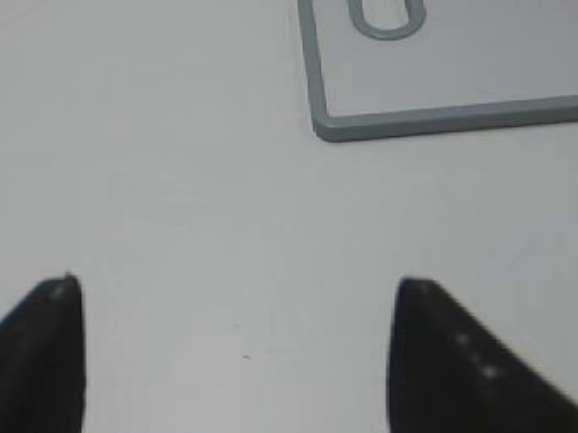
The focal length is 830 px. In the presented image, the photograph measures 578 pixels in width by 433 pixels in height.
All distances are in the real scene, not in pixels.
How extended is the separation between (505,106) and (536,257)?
8.0cm

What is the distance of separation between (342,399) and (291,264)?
0.064 meters

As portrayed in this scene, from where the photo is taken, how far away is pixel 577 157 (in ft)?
1.316

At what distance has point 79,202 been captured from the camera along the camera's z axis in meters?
0.403

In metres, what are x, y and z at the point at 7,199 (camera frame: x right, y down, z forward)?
(-0.139, -0.008, 0.406)

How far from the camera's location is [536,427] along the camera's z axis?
3.34 inches

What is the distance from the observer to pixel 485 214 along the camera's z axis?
0.387 meters

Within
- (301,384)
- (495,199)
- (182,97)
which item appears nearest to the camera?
(301,384)

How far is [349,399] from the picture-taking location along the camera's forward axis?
0.345 metres

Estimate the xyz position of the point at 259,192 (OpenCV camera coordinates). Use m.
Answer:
(-0.014, -0.011, 0.400)

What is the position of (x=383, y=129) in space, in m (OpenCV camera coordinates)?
(0.046, -0.042, 0.410)

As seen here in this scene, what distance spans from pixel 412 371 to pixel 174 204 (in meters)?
0.298

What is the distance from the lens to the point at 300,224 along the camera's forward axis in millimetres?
389

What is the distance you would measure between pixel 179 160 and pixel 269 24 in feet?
0.336

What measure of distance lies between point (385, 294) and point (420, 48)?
0.141 meters

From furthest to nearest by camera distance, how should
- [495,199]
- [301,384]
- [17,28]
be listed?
[17,28] > [495,199] > [301,384]

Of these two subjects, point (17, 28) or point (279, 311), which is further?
point (17, 28)

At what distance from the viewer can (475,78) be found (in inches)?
16.63

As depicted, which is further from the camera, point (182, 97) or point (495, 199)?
point (182, 97)

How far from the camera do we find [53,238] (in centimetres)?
39.3

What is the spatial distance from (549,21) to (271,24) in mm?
146

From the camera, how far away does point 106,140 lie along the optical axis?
0.423m

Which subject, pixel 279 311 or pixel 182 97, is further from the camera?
pixel 182 97
